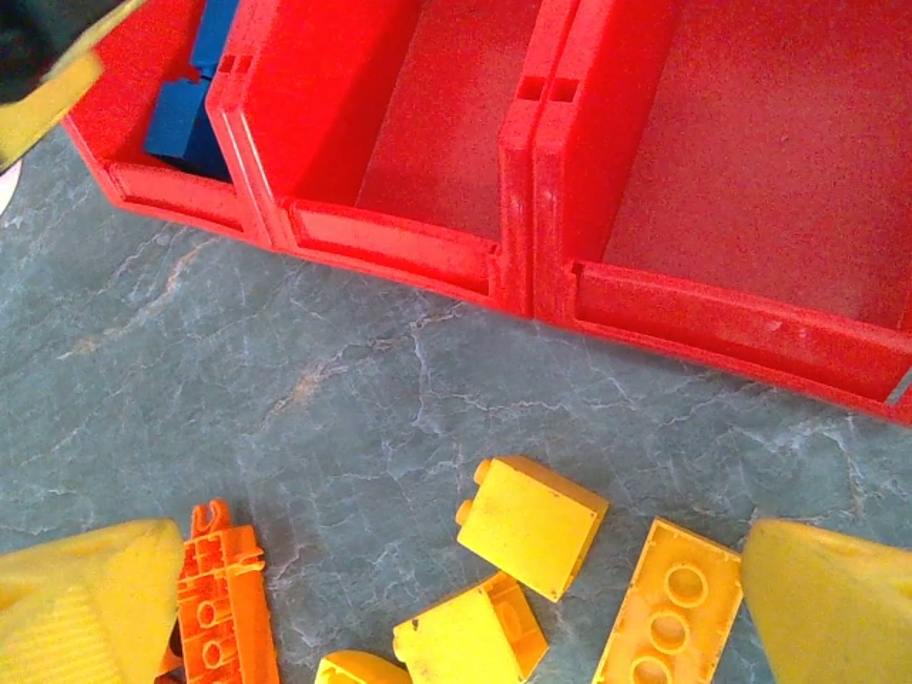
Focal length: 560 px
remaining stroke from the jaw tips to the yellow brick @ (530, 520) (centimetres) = 6.9
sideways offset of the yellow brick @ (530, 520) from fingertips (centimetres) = 2.2 to the right
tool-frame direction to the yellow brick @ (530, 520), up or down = down
